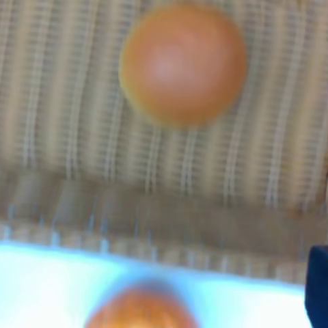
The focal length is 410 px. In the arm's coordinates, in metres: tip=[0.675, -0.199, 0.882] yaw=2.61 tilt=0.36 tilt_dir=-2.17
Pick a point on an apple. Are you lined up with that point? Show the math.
Apple: pixel (184, 63)
Going straight down, the gripper lands at: (132, 219)
Offset right in the image ≈ 0.026 m
Offset up in the image ≈ 0.079 m
Image right, in the arm's axes = (cos(yaw), sin(yaw)) = (cos(2.61), sin(2.61)) = (-0.862, 0.507)
Image up, in the arm's axes = (-sin(yaw), cos(yaw)) = (-0.507, -0.862)
Move = offset right × image right + offset up × image up = 0.026 × (-0.862, 0.507) + 0.079 × (-0.507, -0.862) = (-0.062, -0.055) m
Target = tip + move = (0.675, -0.199) + (-0.062, -0.055) = (0.613, -0.254) m
Distance to move = √((-0.062)² + (-0.055)²) = 0.083 m
Lined up (within 0.02 m)? 0.083 ≥ 0.02, so no
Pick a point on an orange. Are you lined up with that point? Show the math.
Orange: pixel (139, 313)
Going straight down, the gripper lands at: (132, 219)
Offset right in the image ≈ 0.004 m
Offset up in the image ≈ -0.054 m
Image right, in the arm's axes = (cos(yaw), sin(yaw)) = (cos(2.61), sin(2.61)) = (-0.862, 0.507)
Image up, in the arm's axes = (-sin(yaw), cos(yaw)) = (-0.507, -0.862)
Move = offset right × image right + offset up × image up = 0.004 × (-0.862, 0.507) + (-0.054) × (-0.507, -0.862) = (0.024, 0.049) m
Target = tip + move = (0.675, -0.199) + (0.024, 0.049) = (0.699, -0.150) m
Distance to move = √(0.024² + 0.049²) = 0.055 m
Lined up (within 0.02 m)? 0.055 ≥ 0.02, so no
